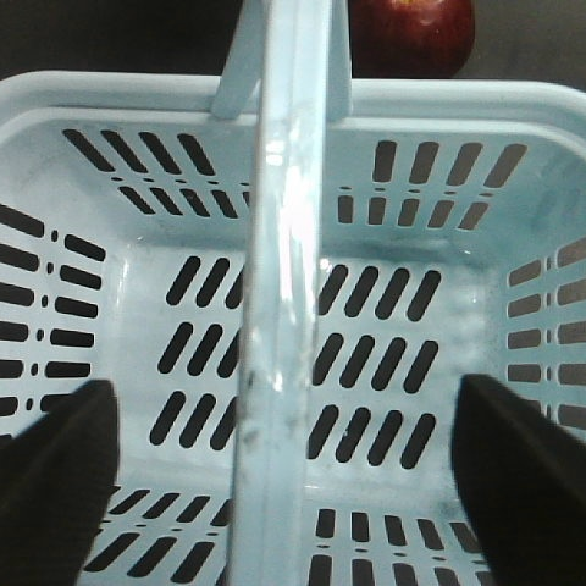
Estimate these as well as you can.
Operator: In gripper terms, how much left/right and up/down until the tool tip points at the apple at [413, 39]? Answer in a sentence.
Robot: Centering the claw on the apple at [413, 39] means moving it 6.7 cm right and 6.9 cm up.
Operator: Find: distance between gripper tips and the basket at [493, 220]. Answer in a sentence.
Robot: The distance from the fingertips to the basket at [493, 220] is 20.9 cm.
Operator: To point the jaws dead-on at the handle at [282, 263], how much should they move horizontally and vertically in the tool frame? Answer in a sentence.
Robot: The gripper is lined up with the handle at [282, 263] once it moves 0.1 cm left and 3.3 cm up.
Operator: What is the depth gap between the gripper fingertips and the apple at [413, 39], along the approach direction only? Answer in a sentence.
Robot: The axial distance from the jaws to the apple at [413, 39] is 23.0 cm.
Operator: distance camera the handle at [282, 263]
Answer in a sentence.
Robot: In this image, the depth of the handle at [282, 263] is roughly 11.0 cm.
